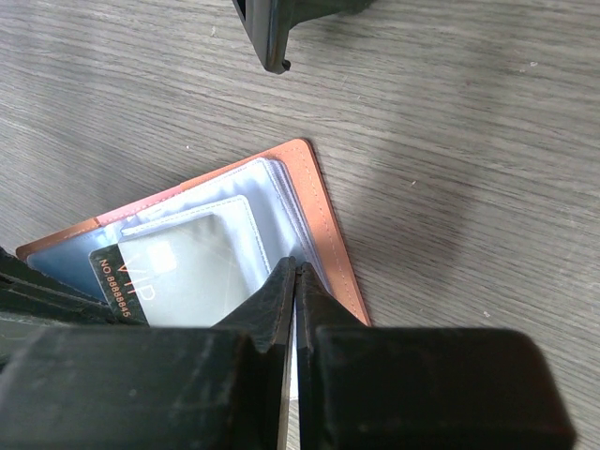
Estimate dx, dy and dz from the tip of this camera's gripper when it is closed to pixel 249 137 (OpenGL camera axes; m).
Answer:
(-0.019, 0.055, -0.007)

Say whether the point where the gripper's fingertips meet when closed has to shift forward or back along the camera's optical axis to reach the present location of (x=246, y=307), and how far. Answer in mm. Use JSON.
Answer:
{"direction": "back", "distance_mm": 55}

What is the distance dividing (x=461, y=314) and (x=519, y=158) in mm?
57

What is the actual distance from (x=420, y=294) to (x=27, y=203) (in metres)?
0.266

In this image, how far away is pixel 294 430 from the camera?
0.353ft

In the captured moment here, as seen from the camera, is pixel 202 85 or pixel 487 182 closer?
pixel 487 182

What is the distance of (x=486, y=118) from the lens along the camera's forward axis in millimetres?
114

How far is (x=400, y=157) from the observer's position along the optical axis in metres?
0.129

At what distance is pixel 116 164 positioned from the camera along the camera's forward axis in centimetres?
20.0

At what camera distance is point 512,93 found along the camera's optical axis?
0.358ft

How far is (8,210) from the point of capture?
26.8cm

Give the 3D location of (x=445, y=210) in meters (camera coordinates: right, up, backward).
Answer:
(0.050, 0.005, -0.126)

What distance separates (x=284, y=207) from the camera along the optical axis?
5.74 inches

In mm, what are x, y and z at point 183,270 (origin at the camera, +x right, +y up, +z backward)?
(-54, -21, -168)

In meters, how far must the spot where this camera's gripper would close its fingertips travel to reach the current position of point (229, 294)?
0.036

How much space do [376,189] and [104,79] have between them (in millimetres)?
154

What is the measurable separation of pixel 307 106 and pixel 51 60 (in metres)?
0.165

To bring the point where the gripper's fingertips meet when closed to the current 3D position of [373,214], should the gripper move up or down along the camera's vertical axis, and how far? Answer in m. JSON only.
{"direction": "up", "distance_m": 0.022}

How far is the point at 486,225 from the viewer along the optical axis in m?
0.121

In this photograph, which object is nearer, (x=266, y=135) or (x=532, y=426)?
(x=532, y=426)

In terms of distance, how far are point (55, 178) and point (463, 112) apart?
0.237 m

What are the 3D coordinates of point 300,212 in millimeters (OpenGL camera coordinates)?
(0, 5, -147)

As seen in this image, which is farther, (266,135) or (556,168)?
(266,135)

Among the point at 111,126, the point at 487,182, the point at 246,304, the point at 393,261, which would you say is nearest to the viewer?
the point at 246,304

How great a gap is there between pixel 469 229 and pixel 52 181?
0.244 metres

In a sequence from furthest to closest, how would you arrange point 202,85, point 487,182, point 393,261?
point 202,85 → point 393,261 → point 487,182

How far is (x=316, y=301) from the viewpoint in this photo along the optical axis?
9.8cm
